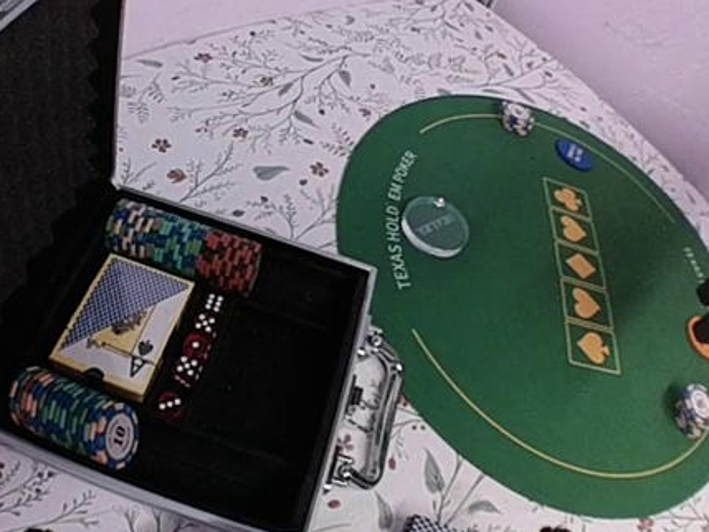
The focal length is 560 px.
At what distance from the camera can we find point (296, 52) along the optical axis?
1.971ft

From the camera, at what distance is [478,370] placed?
0.419 m

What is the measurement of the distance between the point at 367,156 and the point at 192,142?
162 millimetres

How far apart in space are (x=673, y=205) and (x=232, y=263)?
0.565 meters

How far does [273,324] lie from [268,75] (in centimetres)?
30.1

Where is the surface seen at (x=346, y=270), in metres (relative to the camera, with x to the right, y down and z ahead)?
(-0.006, 0.003, 0.404)

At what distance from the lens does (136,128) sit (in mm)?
471

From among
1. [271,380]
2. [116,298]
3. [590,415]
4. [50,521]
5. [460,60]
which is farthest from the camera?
[460,60]

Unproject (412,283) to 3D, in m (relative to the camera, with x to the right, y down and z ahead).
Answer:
(0.046, 0.014, 0.450)

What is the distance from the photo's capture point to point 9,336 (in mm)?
291

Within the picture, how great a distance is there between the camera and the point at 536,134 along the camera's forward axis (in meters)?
0.631

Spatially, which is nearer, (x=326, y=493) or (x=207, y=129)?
(x=326, y=493)

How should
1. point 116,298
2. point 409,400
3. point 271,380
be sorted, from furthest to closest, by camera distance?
point 409,400
point 271,380
point 116,298

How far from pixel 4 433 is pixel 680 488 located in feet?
1.672

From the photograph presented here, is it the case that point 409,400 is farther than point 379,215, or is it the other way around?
point 379,215

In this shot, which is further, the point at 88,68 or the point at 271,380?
the point at 271,380

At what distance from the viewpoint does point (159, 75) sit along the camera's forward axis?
1.713 feet

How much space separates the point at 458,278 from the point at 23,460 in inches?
13.99

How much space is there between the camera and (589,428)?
415mm

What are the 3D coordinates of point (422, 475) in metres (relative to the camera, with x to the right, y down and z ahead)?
(0.048, 0.140, 0.361)

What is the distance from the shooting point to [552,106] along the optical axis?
2.244 ft

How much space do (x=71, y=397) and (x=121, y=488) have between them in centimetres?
6.0

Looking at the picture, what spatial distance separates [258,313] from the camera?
38.2 cm
